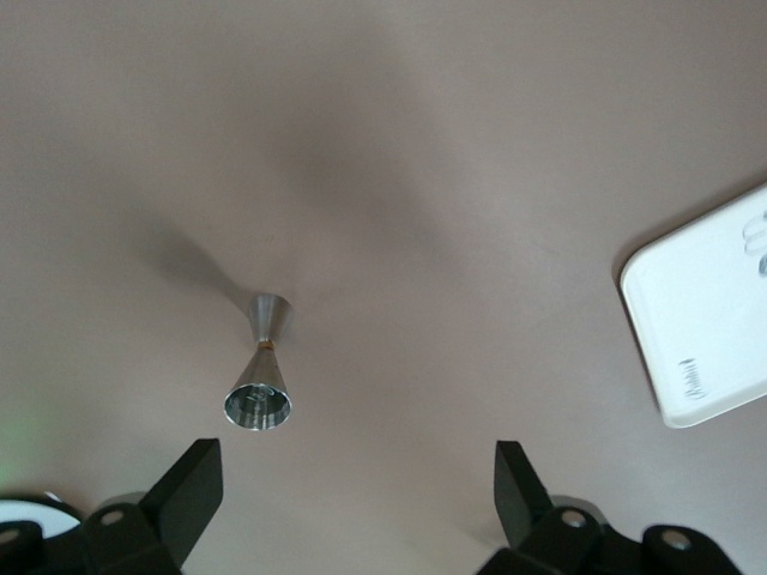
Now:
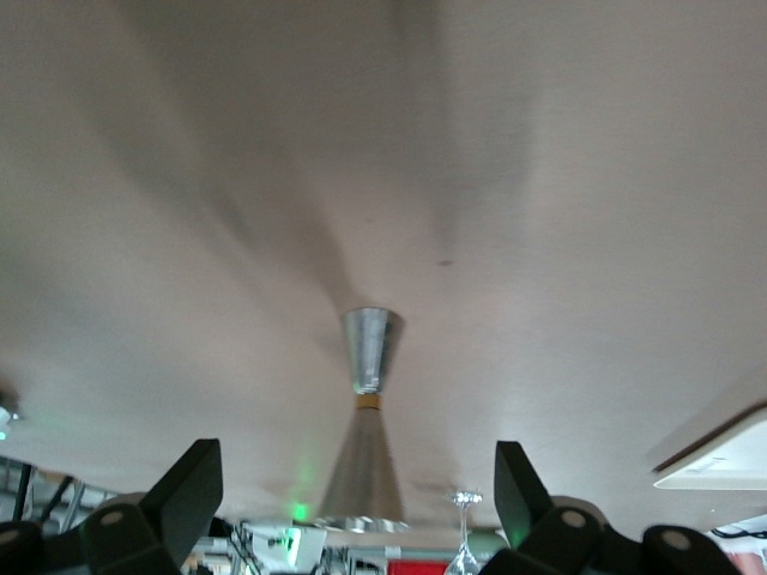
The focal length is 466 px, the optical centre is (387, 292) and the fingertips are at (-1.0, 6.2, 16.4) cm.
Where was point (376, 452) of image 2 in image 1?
[277, 376]
